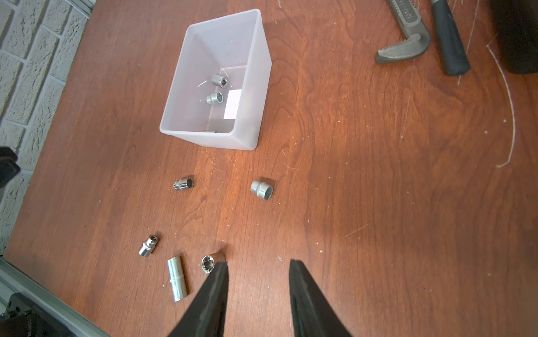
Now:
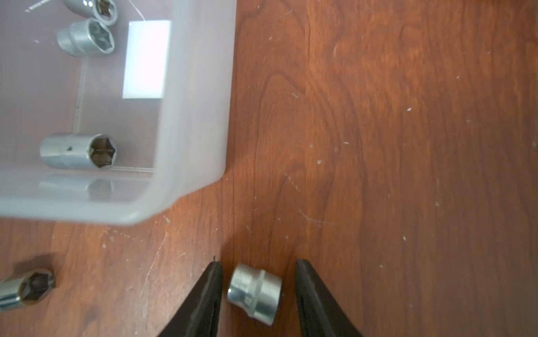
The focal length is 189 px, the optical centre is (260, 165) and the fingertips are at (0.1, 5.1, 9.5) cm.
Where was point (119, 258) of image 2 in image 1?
[215, 178]
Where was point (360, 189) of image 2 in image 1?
[311, 156]
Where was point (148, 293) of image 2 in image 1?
[224, 192]
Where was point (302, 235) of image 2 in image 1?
[284, 173]
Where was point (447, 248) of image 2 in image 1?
[348, 183]
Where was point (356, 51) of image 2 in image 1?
[317, 97]
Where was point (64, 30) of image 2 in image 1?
[209, 96]
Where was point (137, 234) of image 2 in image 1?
[222, 169]
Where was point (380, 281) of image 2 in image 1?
[315, 195]
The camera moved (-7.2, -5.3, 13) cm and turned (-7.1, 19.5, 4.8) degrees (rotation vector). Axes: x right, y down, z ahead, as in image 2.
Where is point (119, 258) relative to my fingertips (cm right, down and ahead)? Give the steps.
Match in image 1: (215, 178)
Lens distortion: small
Corrected for the turn = (215, 178) rotated by (7.1, -19.5, -4.8) degrees = (138, 162)
Shift in y = 162 - 258 = -96 px
Pixels from centre = 162 - 165 = -3 px
Depth = (focal length · move down - pixels from centre · move ahead) / shift = (189 · (-5.3) - (-3) · 13) / (-96) = (-1001.7 - (-39)) / (-96) = -962.7 / (-96) = 10.0 cm
Right of the camera ≈ -7.4 cm
Down from the camera ≈ 4.6 cm
Offset = (right, down, depth) - fingertips = (-7.4, 4.6, 10.0) - (0.1, 5.1, 9.5) = (-7.5, -0.5, 0.5) cm
Between the fingers? no
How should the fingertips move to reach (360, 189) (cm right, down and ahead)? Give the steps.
Match in image 1: (311, 156)
Lens distortion: small
Corrected for the turn = (311, 156) rotated by (7.1, -19.5, -4.8) degrees = (244, 131)
Shift in x = 244 - 360 = -116 px
Pixels from centre = 244 - 260 = -16 px
Depth = (focal length · move right - pixels from centre · move ahead) / shift = (189 · (-7.2) - (-16) · 13) / (-116) = (-1360.8 - (-208)) / (-116) = -1152.8 / (-116) = 9.9 cm
Right of the camera = (x - centre x) · depth / focal length = (360 - 260) · 9.9 / 189 = 5.2 cm
Down from the camera = (y - centre y) · depth / focal length = (189 - 165) · 9.9 / 189 = 1.3 cm
Offset = (right, down, depth) - fingertips = (5.2, 1.3, 9.9) - (0.1, 5.1, 9.5) = (5.1, -3.8, 0.4) cm
Between the fingers? no
